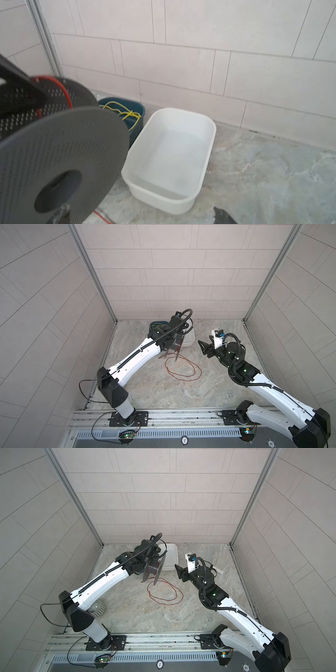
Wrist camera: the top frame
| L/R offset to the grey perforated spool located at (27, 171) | left: 91mm |
